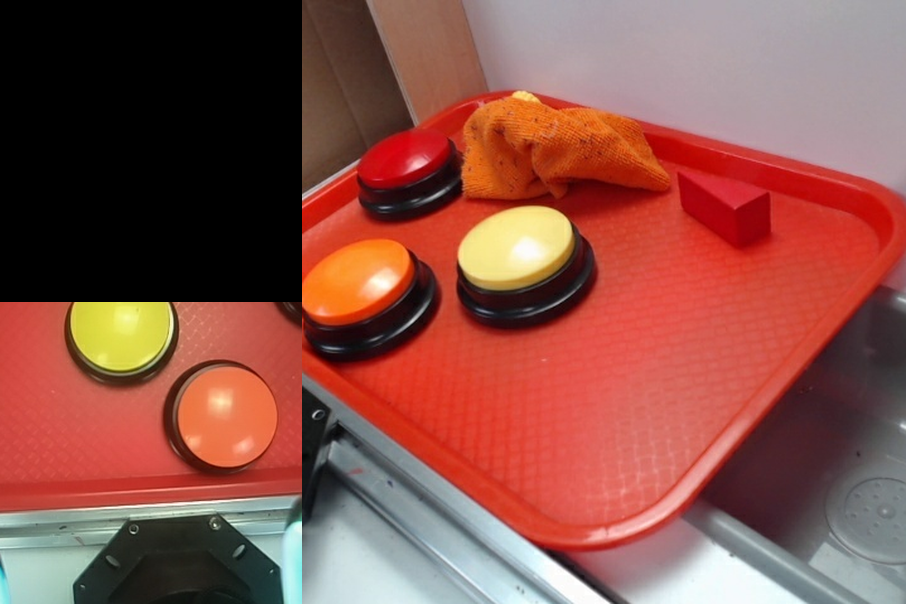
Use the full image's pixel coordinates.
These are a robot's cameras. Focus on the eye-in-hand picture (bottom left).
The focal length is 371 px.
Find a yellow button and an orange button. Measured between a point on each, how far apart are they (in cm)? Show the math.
Yellow button: at (122, 323), depth ≈ 25.2 cm
Orange button: at (221, 414), depth ≈ 25.4 cm
Difference in the image plane ≈ 9.2 cm
Depth difference = 25.4 - 25.2 = 0.2 cm
Distance = √(difference in the image plane² + depth difference²) = √(9.2² + 0.2²) = 9.2 cm
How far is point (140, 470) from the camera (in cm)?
28.3
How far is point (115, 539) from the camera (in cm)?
25.9
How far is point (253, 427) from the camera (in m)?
0.253
